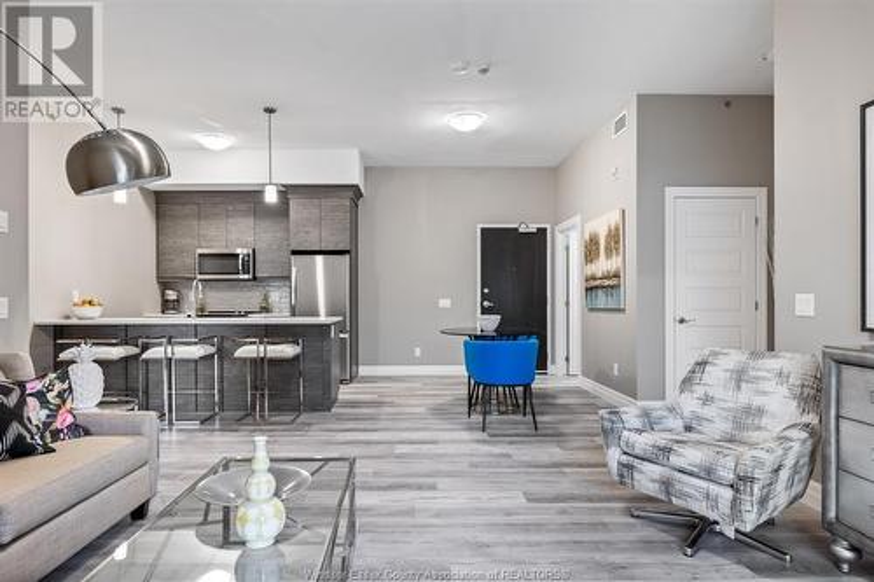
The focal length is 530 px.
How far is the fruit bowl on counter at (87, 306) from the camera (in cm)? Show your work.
Opposite edges: (70, 308), (104, 308)
True size ≈ 30.7 cm
Apparent size = 104 - 70 = 34 px
Depth = focal length * true size / apparent size = 530 * 30.7 / 34 = 478.6 cm
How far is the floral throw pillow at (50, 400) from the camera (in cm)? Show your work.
Opposite edges: (43, 374), (61, 440)
True size ≈ 33.2 cm
Apparent size = sqrt((61 - 43)^2 + (440 - 374)^2) = 68 px
Depth = focal length * true size / apparent size = 530 * 33.2 / 68 = 258.8 cm
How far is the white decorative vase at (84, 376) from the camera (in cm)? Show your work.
Opposite edges: (83, 342), (91, 410)
True size ≈ 36.9 cm
Apparent size = sqrt((91 - 83)^2 + (410 - 342)^2) = 68 px
Depth = focal length * true size / apparent size = 530 * 36.9 / 68 = 287.6 cm
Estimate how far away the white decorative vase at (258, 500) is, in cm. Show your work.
Opposite edges: (266, 436), (241, 539)
True size ≈ 32.3 cm
Apparent size = sqrt((266 - 241)^2 + (539 - 436)^2) = 106 px
Depth = focal length * true size / apparent size = 530 * 32.3 / 106 = 161.5 cm
